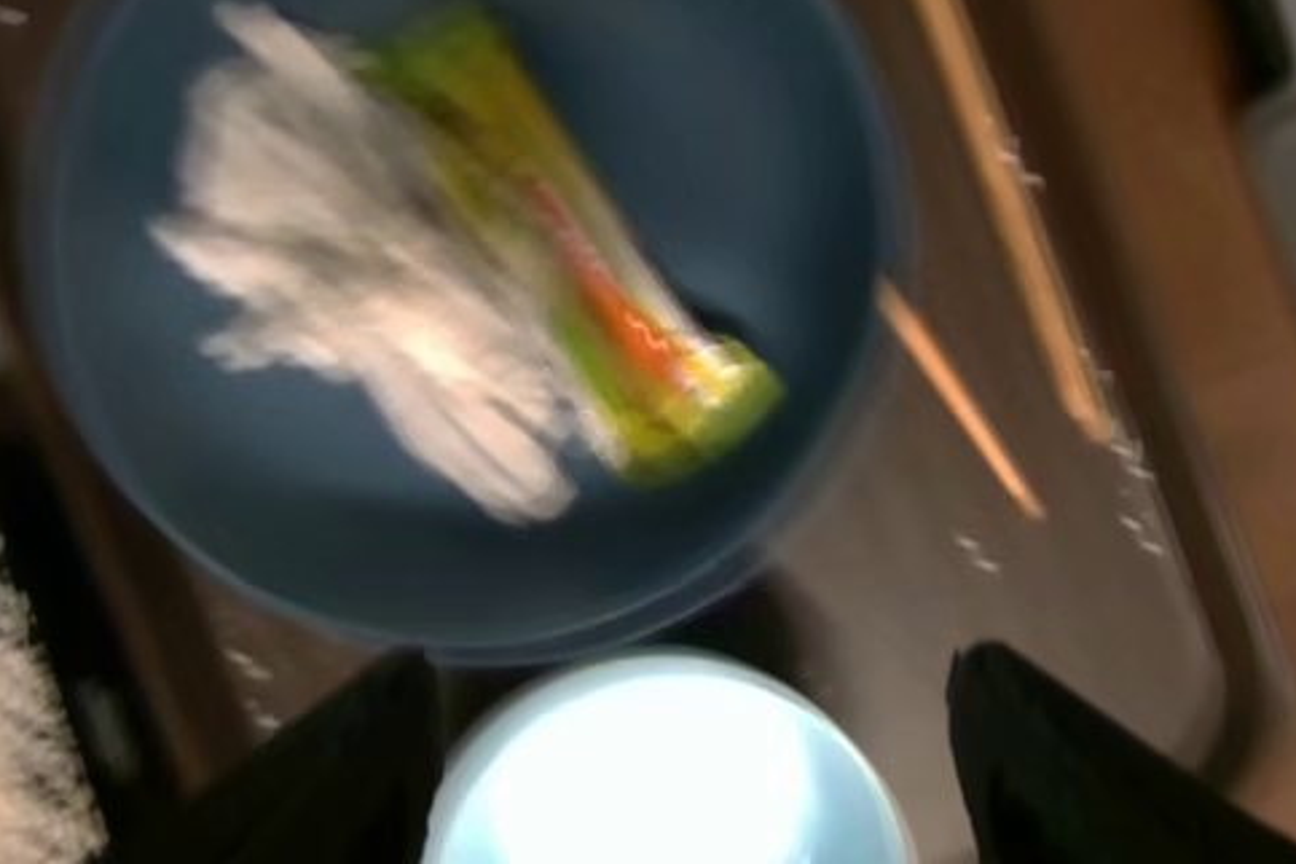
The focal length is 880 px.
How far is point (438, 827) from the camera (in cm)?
20.5
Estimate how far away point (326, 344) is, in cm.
22.7
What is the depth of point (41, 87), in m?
0.240
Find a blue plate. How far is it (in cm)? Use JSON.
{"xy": [661, 4], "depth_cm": 23.3}
